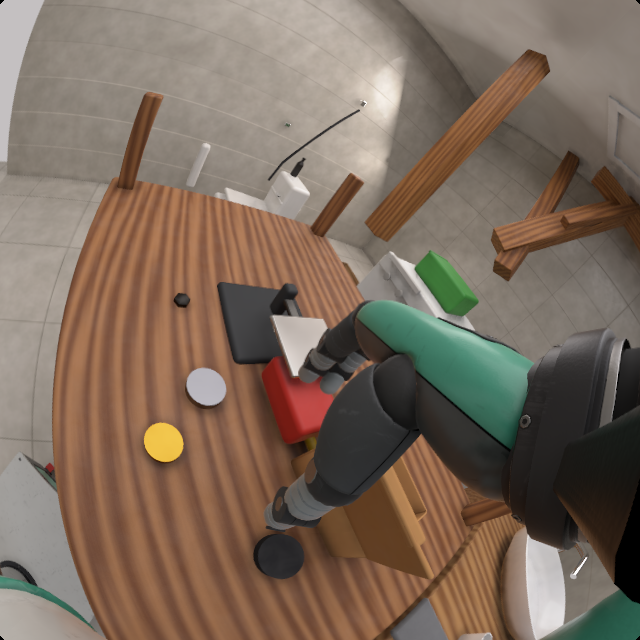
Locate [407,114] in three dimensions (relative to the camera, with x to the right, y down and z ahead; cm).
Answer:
(93.1, -218.6, 220.1)

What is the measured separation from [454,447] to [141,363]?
0.466 m

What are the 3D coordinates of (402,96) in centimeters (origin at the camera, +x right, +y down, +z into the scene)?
(83.6, -226.5, 200.2)

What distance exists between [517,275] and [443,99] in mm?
2105

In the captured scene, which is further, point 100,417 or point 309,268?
point 309,268

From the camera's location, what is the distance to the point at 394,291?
4.614 feet

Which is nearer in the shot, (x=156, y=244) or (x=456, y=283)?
(x=156, y=244)

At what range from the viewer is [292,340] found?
1.565 feet

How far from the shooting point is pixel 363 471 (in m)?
0.095

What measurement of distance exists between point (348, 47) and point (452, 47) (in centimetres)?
104.3

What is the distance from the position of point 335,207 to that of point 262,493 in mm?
986

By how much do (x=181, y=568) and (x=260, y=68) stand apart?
2654mm

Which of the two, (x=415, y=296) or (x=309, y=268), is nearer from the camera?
(x=309, y=268)

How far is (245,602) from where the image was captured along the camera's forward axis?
0.222 metres

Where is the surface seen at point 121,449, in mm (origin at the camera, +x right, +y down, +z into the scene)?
(-283, 185, 283)

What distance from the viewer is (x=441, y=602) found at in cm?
36.8

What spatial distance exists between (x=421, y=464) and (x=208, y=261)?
753 millimetres

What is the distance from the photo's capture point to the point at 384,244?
3533 mm

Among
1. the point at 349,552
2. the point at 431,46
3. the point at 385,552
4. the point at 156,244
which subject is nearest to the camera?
the point at 385,552

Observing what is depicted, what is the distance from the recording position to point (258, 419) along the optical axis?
0.453 metres

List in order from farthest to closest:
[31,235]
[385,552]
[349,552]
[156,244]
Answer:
[31,235] → [156,244] → [349,552] → [385,552]

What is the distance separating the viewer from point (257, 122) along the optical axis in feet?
6.139

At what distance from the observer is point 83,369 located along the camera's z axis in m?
0.309
